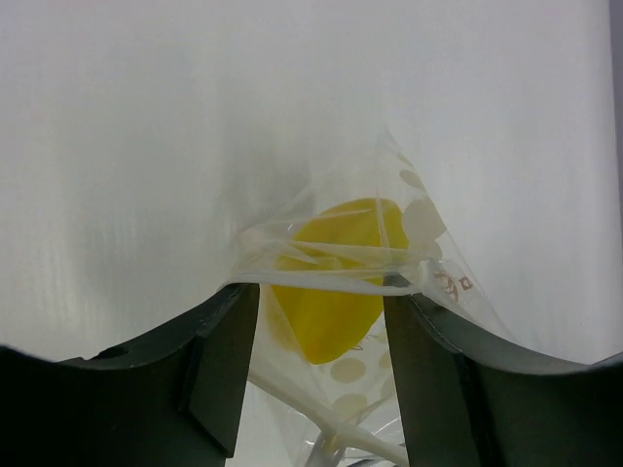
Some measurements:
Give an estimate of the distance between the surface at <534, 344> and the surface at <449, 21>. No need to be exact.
approximately 330 mm
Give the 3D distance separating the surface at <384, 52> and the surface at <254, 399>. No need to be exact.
approximately 277 mm
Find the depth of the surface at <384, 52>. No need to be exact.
approximately 304 mm
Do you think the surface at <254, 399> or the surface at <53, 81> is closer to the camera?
the surface at <53, 81>
